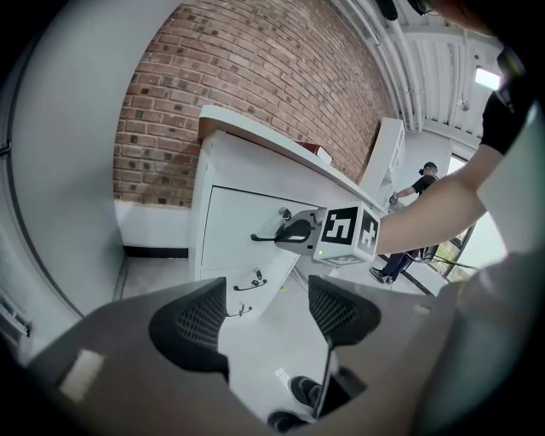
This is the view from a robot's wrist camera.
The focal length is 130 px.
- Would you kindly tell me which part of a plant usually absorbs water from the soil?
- The roots.
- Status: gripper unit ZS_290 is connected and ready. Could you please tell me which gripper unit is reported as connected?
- ZS_290
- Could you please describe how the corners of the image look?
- The corners are darkened to black, as with a wide fisheye lens.
- How far do you reckon the point at <369, 117> is from the point at <236, 231> (centimetres)? Round it.
- 187 cm
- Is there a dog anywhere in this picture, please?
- No, there isn't.
- Compute the norm of the vector from the point at <359, 212> to the handle @ <266, 238>. (Unit: centimetres) Round it.
- 19 cm
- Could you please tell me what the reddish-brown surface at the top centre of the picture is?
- A brick wall.
